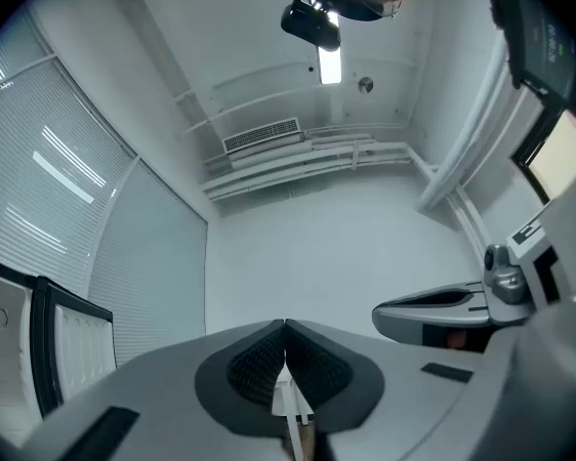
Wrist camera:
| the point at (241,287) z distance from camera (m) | 1.66 |
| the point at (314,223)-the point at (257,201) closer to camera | point at (314,223) |
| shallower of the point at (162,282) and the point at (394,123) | point at (162,282) |
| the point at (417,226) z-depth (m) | 1.60 |
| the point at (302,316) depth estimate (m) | 1.42 |
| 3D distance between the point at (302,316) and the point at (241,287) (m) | 0.76 |
